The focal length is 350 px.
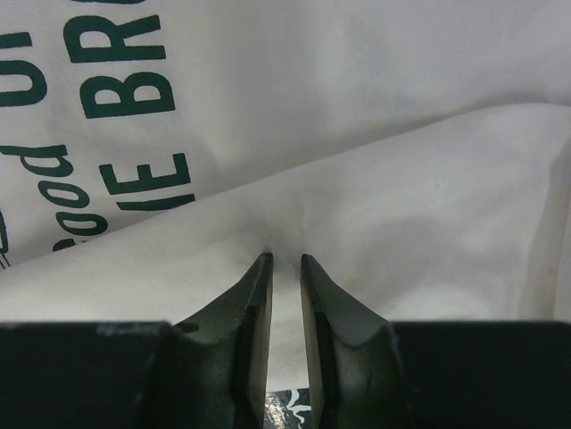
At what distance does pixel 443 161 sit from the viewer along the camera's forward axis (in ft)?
0.46

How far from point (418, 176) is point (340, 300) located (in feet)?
0.24

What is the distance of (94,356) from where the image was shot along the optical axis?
0.107 ft

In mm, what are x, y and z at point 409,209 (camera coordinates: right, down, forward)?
(51, -4, 148)

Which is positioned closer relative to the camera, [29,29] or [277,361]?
[29,29]

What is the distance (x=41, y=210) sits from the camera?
0.14m

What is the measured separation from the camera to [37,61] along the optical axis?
0.11 meters

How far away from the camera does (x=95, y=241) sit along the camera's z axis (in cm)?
14.4

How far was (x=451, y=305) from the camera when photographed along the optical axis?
0.16 metres

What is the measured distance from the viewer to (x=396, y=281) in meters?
0.16

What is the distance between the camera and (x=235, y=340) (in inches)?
2.57

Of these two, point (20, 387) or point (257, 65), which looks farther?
point (257, 65)

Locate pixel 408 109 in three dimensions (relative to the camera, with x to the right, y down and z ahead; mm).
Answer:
(46, -42, 135)

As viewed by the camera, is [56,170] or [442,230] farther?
[442,230]

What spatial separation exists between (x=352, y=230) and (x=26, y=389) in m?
0.13

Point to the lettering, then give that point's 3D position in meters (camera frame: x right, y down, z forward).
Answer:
(126,93), at (-0.057, -0.044, 0.122)

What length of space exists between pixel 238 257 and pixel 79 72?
0.293ft

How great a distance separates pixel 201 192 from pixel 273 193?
2.9 cm
